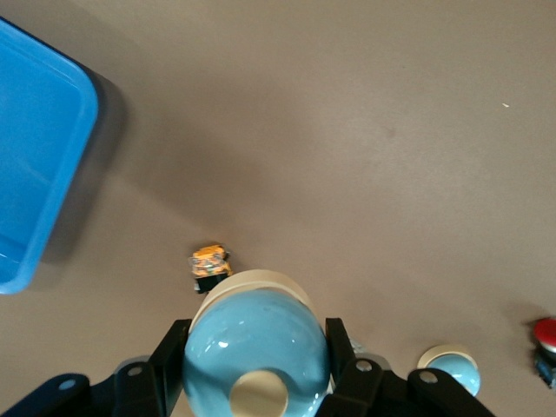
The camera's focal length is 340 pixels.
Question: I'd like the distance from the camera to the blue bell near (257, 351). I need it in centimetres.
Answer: Estimated at 11.8 cm.

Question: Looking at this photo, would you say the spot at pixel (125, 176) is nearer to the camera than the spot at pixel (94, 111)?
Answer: no

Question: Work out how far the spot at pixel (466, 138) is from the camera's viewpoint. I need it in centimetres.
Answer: Roughly 32.4 cm.

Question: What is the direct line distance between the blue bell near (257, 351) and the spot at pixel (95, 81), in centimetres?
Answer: About 31.8 cm apart.

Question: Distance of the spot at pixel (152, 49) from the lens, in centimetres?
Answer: Maybe 31.2 cm.

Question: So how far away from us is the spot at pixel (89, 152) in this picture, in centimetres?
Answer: Maybe 34.3 cm.

